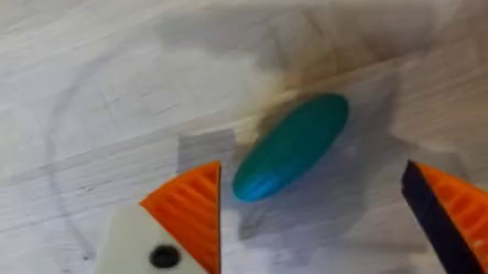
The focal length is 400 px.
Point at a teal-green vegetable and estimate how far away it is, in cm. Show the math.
Position in the image: (292, 148)
Endpoints: (234, 196), (345, 98)
Size in the image = √((345 − 234)² + (196 − 98)²) = 148 px
Physical size ≈ 8.9 cm
Depth = focal length × physical size ÷ size in the image = 400 × 8.9 ÷ 148 = 24.1 cm
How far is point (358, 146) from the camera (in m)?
0.26
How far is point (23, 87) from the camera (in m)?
0.28
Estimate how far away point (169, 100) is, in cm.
26.9
